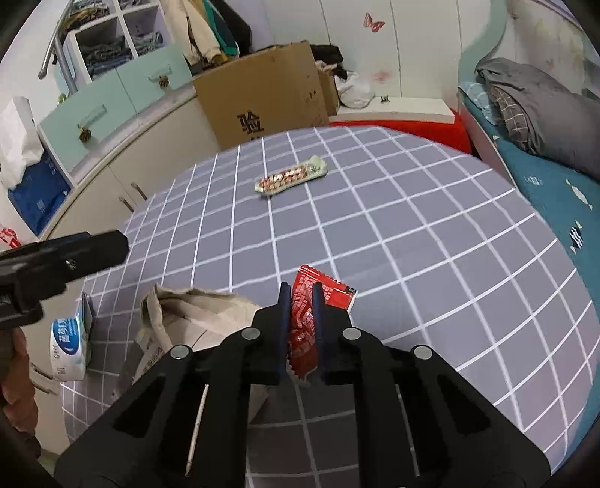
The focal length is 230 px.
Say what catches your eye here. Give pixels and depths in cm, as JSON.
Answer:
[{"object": "red snack wrapper", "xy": [305, 319], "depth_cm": 11.4}, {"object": "grey checked tablecloth", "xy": [412, 225], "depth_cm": 16.0}, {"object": "long snack wrapper", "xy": [290, 176], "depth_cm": 22.3}, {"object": "beige folded newspaper pouch", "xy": [194, 319], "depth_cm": 13.8}]

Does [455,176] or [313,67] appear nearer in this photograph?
[455,176]

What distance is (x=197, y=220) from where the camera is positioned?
234 millimetres

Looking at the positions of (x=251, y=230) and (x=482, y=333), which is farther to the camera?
(x=251, y=230)

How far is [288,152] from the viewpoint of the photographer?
0.280 m

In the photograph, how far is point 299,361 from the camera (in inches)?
3.98

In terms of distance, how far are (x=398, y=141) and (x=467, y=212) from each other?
12.9 centimetres

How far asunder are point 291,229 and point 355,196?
6.3 centimetres

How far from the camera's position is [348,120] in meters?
1.113

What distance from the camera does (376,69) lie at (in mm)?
1093

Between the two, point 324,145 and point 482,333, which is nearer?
point 482,333

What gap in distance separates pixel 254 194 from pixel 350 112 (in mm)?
1088

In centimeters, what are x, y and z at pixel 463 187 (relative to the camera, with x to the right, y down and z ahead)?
(14.7, -4.0, 17.0)

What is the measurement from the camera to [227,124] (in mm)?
906

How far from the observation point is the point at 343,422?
0.088m

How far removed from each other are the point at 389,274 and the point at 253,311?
90mm

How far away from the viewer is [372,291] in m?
0.136

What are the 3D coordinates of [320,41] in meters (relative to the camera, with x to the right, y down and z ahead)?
(0.115, -1.147, 1.043)
